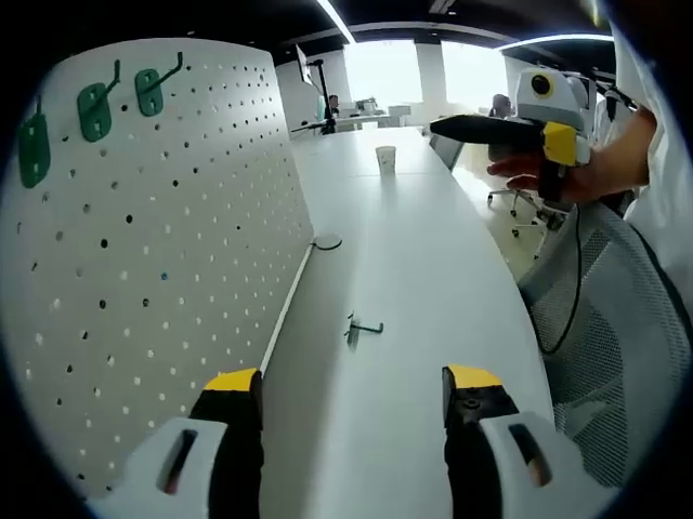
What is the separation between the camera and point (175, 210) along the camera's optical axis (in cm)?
13.7

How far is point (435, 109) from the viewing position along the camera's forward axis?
4.27 m

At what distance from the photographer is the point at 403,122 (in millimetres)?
3054

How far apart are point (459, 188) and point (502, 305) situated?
0.41 m

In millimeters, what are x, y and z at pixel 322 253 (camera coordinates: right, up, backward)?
(-52, 20, -423)

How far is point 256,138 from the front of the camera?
0.24 meters

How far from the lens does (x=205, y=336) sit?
166 millimetres

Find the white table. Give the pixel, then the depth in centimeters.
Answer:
(434, 269), 34.6 centimeters

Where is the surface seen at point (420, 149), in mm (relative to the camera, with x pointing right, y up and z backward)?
(325, 529, -927)

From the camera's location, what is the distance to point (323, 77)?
4.896ft

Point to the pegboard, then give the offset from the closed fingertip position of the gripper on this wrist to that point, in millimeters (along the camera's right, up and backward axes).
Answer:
[162, 249], offset (-135, 62, -2)

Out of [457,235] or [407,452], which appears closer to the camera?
[407,452]

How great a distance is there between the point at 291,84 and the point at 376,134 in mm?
4205

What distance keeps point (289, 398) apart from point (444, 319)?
8.43 inches

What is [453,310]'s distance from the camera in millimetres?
281

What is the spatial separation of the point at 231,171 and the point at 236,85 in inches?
4.44

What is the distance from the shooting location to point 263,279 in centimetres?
27.4

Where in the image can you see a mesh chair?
[605, 324]

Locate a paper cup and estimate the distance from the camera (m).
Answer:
(387, 159), 0.684 m

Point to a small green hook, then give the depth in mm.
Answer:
(355, 325), 280 mm

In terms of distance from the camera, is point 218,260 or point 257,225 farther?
point 257,225

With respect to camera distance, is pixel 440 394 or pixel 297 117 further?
pixel 297 117

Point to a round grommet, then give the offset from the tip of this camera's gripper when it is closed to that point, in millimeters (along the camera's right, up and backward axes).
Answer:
[327, 243], offset (-41, 90, -316)
